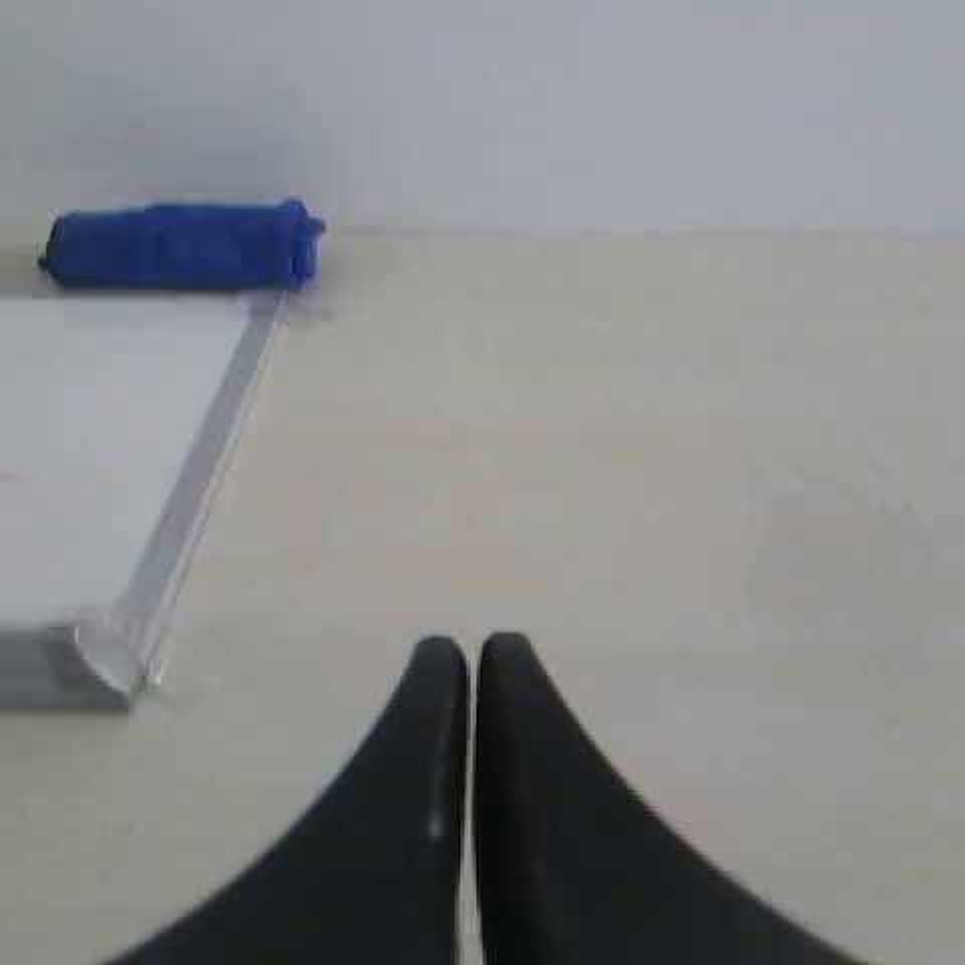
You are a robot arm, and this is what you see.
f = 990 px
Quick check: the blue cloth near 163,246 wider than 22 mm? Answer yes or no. Yes.
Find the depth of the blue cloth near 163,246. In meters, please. 0.576 m.
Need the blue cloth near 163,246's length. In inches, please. 6.1 in.
